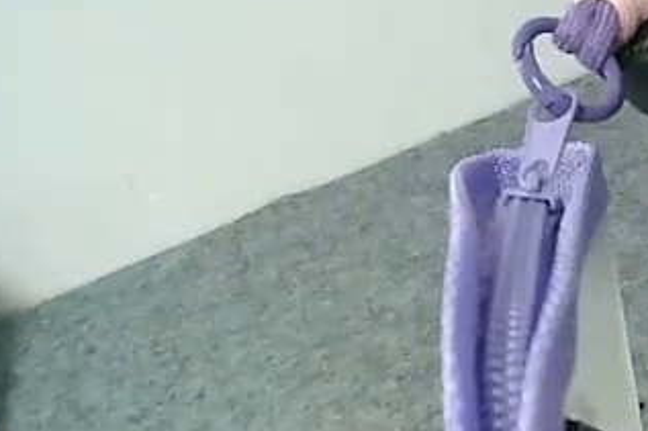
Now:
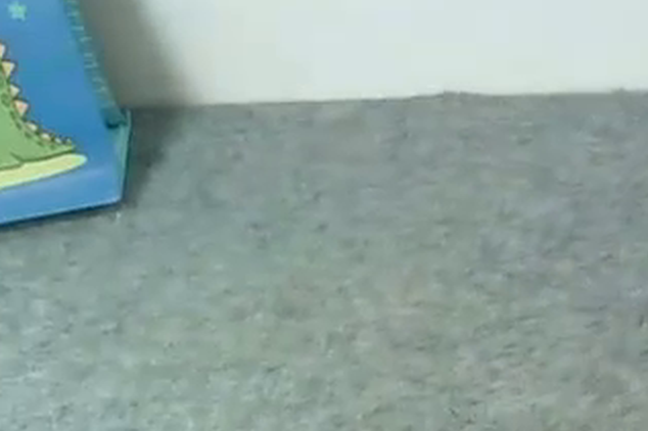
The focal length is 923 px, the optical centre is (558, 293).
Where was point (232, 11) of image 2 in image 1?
[25, 204]
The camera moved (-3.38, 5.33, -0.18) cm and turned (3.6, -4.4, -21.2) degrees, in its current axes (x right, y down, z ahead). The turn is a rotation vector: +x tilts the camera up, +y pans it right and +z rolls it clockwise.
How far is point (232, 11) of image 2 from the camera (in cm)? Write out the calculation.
In image 1: (25, 204)
Lens distortion: small
Corrected for the turn = (25, 204) rotated by (-3.6, 4.4, 21.2) degrees = (173, 98)
Parallax in y = 98 - 11 = 87 px
Pixels from centre = 98 - 293 = -195 px
Depth = (focal length * move down - pixels from centre * move ahead) / parallax = (923 * 5.33 - (-195) * (-0.18)) / 87 = (4919.59 - 35.1) / 87 = 4884.49 / 87 = 56.1 cm
